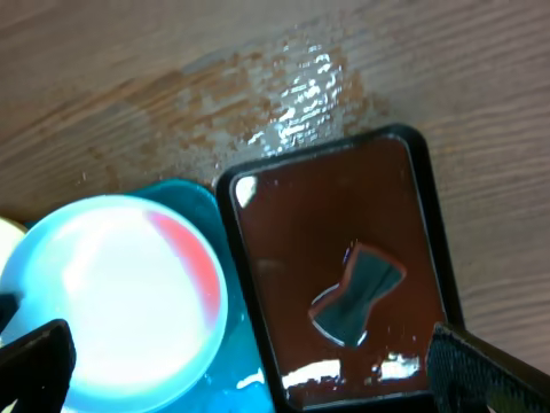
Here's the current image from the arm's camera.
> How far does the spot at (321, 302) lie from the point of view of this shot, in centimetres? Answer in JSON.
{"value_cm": 37.6}
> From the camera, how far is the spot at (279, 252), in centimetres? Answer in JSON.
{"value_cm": 37.6}
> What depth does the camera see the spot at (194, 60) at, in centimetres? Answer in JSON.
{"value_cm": 36.5}
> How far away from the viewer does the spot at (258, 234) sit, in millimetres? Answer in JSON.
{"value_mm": 375}
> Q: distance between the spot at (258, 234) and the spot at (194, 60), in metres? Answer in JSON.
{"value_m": 0.186}
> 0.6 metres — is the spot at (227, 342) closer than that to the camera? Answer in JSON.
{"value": true}
